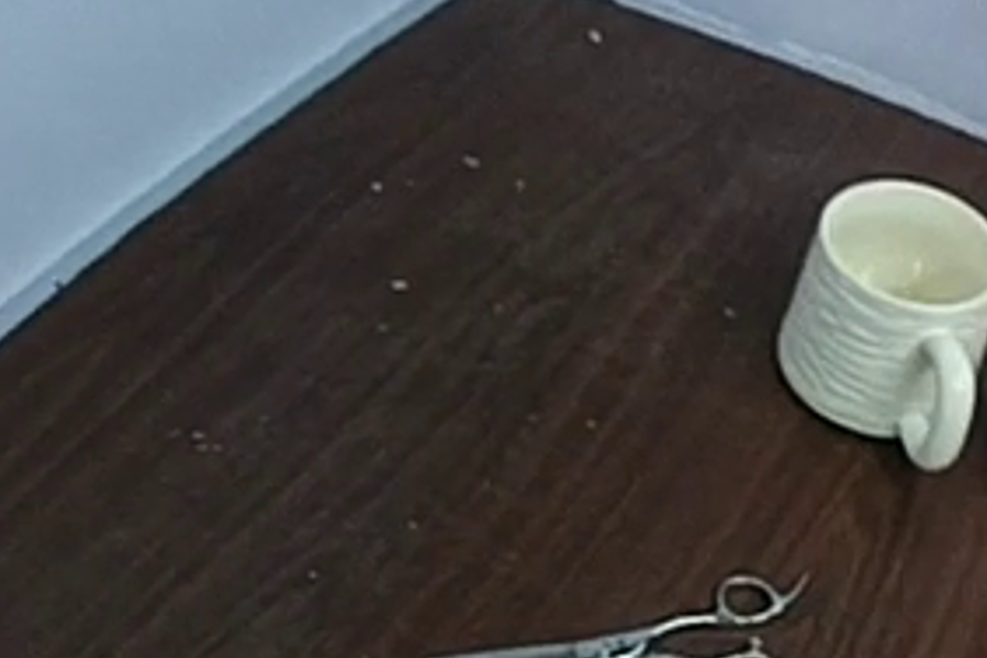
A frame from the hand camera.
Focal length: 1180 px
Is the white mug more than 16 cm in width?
no
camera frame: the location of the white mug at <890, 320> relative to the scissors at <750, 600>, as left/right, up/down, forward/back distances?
right: 6.2 cm, up: 12.0 cm and forward: 0.5 cm
